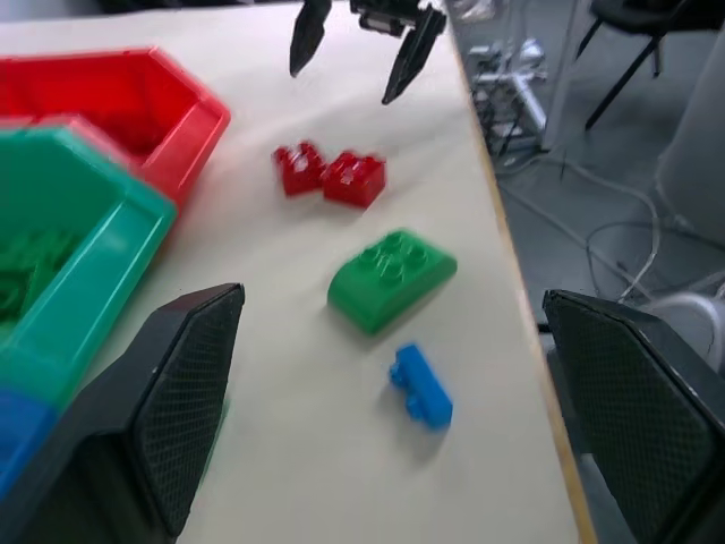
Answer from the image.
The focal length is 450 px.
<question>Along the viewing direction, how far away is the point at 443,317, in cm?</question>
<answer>It's about 21.1 cm away.</answer>
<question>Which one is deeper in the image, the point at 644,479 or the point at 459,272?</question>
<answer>The farther one is the point at 459,272.</answer>
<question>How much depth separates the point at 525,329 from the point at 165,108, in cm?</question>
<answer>Estimated 11.9 cm.</answer>
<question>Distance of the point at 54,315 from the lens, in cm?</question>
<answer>The camera is 17.3 cm from the point at 54,315.</answer>
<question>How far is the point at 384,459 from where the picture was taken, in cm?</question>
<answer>16.3 cm or so.</answer>
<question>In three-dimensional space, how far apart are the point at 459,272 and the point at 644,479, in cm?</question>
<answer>About 16.9 cm, straight-line.</answer>
